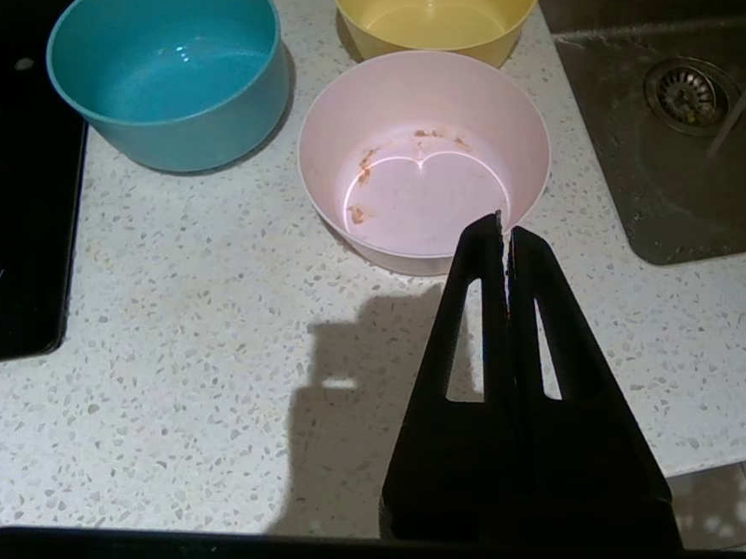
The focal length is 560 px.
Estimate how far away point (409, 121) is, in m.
0.316
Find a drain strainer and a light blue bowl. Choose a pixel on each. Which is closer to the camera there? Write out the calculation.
Drain strainer: at (692, 93), depth ≈ 65.7 cm
Light blue bowl: at (166, 54), depth ≈ 33.2 cm
Comparison: 33.2 < 65.7
Answer: light blue bowl
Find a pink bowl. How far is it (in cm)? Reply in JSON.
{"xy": [423, 148], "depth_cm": 31.7}
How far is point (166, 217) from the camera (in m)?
0.298
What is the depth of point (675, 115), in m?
0.642
